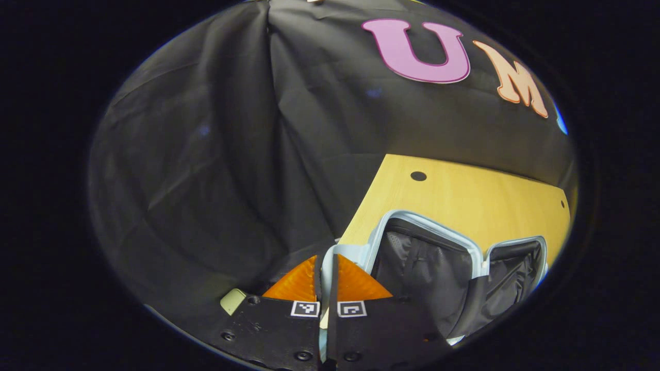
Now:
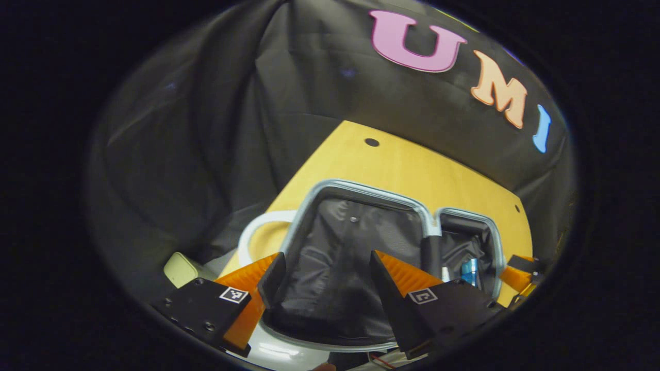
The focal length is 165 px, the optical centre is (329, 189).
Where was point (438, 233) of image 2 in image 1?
[486, 272]
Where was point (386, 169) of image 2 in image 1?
[438, 204]
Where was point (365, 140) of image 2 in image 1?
[411, 175]
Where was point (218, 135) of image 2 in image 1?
[265, 186]
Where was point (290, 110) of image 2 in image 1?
[330, 152]
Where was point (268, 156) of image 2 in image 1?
[319, 199]
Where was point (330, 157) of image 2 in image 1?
[379, 201]
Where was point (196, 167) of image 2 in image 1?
[248, 218]
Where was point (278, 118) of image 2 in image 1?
[321, 161]
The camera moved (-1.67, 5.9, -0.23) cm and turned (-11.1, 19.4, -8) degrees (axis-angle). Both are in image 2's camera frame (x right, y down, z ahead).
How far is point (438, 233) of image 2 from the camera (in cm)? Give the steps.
In image 1: (486, 272)
Lens distortion: too large to triangulate
Estimated depth ≈ 22.5 cm
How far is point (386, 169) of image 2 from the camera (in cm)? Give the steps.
In image 1: (438, 204)
Lens distortion: too large to triangulate
Estimated depth ≈ 44.4 cm
